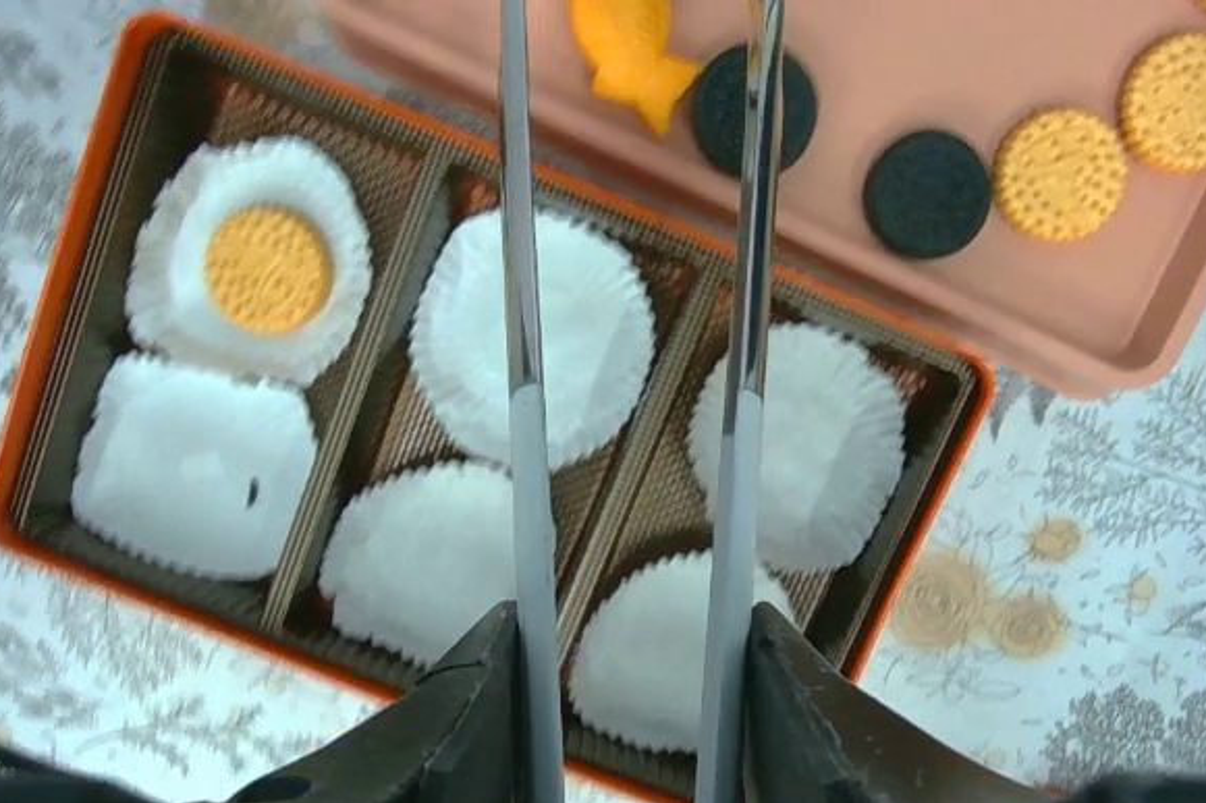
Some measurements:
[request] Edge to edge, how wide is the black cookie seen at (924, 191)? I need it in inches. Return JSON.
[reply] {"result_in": 1.8}
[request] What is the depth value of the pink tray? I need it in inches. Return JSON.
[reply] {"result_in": 13.6}
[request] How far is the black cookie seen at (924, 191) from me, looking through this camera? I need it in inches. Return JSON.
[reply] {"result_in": 12.9}
